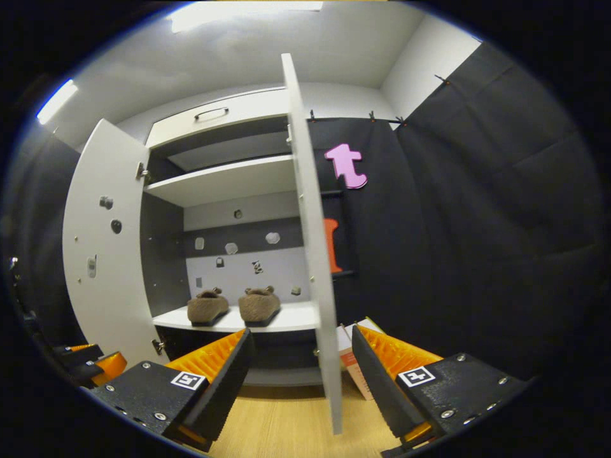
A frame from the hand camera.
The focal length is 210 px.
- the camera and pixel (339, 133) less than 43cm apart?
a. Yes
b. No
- b. No
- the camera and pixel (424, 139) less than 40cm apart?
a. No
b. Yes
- a. No
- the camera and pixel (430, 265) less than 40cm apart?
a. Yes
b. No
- b. No
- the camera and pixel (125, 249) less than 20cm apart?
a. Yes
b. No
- b. No
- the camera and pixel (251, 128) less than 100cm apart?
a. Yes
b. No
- a. Yes
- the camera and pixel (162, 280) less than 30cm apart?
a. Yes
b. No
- b. No
